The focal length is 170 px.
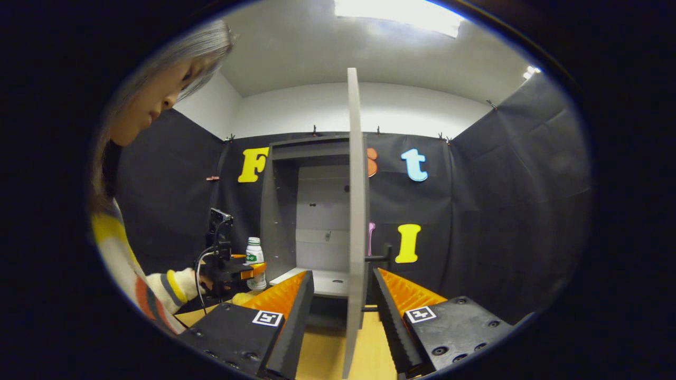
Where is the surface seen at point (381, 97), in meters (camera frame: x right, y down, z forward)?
(0.483, -1.263, 1.614)

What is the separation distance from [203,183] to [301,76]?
1780 millimetres

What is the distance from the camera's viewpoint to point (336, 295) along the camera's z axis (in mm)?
483

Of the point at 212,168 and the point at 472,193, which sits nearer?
the point at 472,193

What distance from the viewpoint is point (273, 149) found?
2.069ft

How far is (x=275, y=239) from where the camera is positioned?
622 millimetres

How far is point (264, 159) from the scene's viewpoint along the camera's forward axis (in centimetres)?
110.1

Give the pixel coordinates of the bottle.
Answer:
(254,250)

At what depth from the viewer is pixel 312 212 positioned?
2.738 feet

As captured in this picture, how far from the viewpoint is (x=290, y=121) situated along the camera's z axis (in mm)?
1608

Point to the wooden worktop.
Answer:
(325, 351)

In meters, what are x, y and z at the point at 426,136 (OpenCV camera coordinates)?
(0.657, -0.484, 1.080)

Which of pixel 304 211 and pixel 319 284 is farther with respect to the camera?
pixel 304 211

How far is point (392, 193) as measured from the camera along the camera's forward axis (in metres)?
1.011

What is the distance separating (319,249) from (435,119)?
72.88 inches

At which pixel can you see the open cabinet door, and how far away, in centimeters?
(356,221), 16.2 centimeters

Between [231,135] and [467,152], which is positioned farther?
[231,135]

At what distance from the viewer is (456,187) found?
0.927 meters

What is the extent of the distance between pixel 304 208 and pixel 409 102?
1783 millimetres

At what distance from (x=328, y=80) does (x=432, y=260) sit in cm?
239.1
